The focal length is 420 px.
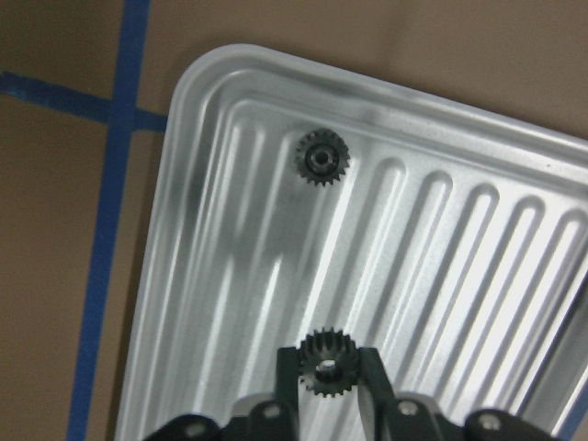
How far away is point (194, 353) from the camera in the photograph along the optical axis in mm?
198

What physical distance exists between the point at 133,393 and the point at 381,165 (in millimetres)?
160

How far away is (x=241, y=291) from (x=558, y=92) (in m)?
0.15

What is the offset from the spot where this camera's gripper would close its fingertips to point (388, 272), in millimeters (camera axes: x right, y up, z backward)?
(28, 36, -24)

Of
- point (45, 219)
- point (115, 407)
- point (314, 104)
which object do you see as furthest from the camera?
point (115, 407)

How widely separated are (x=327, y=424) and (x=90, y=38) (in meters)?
0.20

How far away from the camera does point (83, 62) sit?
0.547ft

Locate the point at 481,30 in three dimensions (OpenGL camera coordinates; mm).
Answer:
(68, 70, -158)

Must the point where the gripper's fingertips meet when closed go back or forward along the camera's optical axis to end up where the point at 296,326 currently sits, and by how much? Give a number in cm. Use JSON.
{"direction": "forward", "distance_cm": 3.3}

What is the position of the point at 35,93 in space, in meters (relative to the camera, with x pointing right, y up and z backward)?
(-0.107, 0.050, -0.171)

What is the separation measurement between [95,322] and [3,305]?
0.04m

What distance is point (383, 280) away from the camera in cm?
18.5

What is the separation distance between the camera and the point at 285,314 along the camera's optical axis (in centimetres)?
19.1

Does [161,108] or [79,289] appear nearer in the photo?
[161,108]

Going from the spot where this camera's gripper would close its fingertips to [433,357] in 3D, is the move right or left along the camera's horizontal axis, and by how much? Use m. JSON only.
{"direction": "right", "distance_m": 0.051}

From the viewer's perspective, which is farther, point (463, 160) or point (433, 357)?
point (433, 357)

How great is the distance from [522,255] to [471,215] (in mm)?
29

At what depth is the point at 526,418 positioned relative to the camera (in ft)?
0.67

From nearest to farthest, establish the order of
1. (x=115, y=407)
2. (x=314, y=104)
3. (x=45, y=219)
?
(x=314, y=104) → (x=45, y=219) → (x=115, y=407)

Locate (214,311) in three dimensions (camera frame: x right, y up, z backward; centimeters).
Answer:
(-3.8, -4.3, -19.2)

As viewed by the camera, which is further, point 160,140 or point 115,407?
point 115,407

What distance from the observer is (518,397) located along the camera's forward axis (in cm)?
20.0

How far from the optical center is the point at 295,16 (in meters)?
0.16

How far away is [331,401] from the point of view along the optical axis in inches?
8.00

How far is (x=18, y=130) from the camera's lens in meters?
0.18

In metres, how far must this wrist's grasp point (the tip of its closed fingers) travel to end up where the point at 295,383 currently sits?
0.03

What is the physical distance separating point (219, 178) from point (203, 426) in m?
0.10
